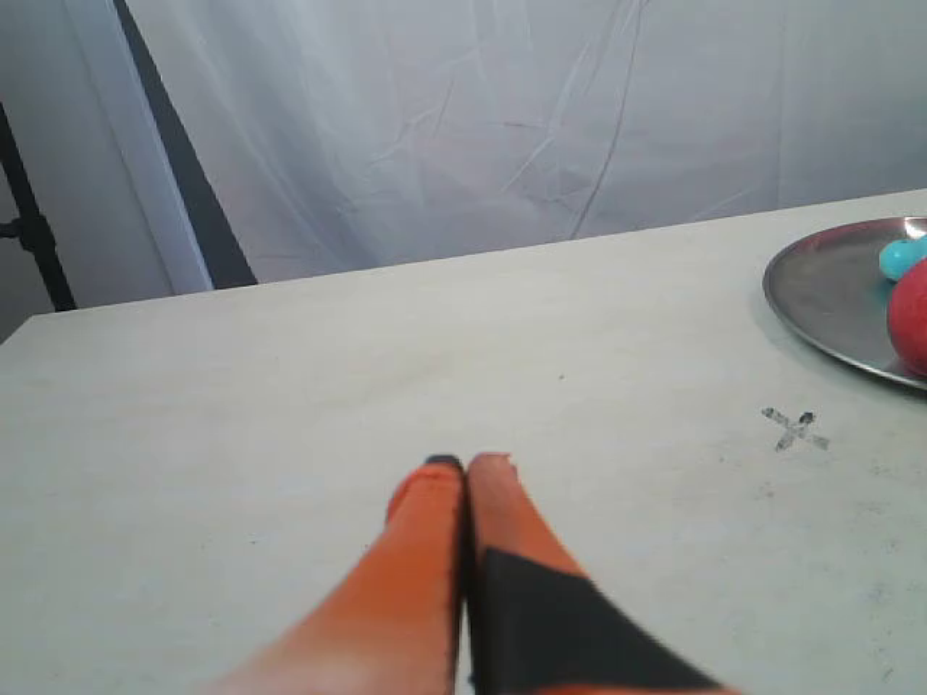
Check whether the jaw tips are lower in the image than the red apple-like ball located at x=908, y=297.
Yes.
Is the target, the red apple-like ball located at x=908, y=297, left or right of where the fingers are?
From what I can see, right.
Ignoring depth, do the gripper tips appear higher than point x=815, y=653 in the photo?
Yes.
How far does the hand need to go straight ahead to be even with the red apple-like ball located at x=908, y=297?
11.2 in more.
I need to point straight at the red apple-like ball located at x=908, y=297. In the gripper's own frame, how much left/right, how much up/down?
Move 9.9 in right and 2.4 in down.
